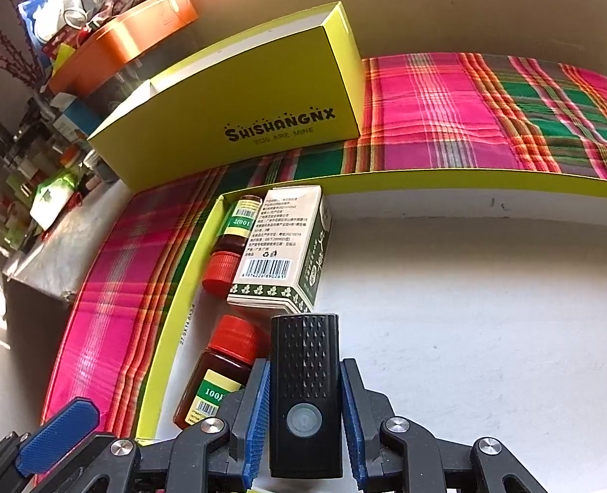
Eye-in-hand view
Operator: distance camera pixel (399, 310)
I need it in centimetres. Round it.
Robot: approximately 14 cm
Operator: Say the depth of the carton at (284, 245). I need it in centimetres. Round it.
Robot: approximately 14 cm
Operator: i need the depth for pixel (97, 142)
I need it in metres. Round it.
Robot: approximately 0.26 m
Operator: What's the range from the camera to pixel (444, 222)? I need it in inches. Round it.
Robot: approximately 6 in
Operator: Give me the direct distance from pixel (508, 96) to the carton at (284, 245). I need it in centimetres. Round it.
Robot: approximately 26 cm
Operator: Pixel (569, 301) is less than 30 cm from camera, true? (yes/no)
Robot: yes
